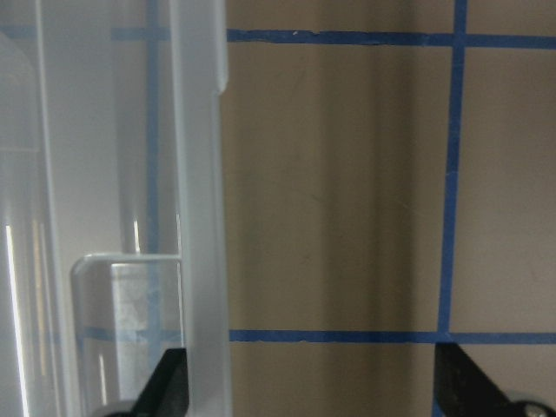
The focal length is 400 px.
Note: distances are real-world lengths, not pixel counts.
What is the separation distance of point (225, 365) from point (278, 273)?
0.158m

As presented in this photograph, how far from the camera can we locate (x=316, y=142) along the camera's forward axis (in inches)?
12.53

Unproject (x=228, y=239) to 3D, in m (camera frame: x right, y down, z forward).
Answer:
(-0.040, 0.024, 0.323)

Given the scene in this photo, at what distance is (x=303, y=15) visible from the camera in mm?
311

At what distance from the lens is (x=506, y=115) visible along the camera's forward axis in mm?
317

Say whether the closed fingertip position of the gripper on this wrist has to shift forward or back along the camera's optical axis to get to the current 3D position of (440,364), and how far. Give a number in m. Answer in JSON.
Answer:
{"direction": "back", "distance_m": 0.021}

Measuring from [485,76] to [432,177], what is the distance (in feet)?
0.291

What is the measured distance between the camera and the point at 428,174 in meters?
0.321

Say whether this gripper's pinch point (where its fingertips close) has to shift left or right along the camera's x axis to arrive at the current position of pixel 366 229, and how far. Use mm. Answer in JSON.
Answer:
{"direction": "right", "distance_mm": 58}

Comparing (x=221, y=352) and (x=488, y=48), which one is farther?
(x=488, y=48)

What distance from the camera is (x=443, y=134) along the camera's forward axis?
31.8 centimetres

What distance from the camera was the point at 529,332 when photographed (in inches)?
13.08

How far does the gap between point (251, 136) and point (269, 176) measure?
3.4 centimetres

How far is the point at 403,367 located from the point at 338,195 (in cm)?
15.3

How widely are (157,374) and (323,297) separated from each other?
0.710 ft

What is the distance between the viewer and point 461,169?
0.321 metres

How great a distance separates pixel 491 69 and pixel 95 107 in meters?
0.310

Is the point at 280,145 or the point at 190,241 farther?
the point at 280,145

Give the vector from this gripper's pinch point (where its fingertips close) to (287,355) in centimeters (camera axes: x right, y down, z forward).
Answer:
(-0.6, 6.2, 17.1)

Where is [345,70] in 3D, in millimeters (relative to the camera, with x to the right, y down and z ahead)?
(52, -108, 314)

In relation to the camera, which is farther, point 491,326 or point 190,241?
point 491,326

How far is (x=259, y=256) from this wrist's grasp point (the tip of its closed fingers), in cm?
16.8

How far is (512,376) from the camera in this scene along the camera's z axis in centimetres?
33.5

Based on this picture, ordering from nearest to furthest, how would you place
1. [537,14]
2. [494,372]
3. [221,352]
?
1. [221,352]
2. [537,14]
3. [494,372]

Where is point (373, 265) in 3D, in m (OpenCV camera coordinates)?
(0.076, 0.045, 0.326)

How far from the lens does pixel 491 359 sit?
0.333 m

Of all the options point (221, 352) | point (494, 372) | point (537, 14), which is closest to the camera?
point (221, 352)
